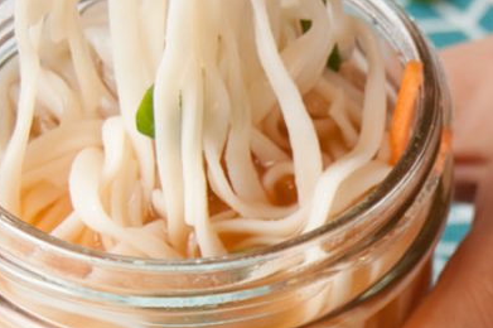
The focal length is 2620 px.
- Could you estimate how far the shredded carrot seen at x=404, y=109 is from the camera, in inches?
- About 18in from the camera.
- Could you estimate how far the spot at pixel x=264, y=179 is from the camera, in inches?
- About 18in from the camera.
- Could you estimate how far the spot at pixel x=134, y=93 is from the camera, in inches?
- About 17in from the camera.
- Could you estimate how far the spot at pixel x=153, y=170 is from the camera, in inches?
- About 17in from the camera.
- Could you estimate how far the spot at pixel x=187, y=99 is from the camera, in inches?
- About 17in from the camera.
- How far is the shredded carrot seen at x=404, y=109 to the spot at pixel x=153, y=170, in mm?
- My estimate is 44mm.
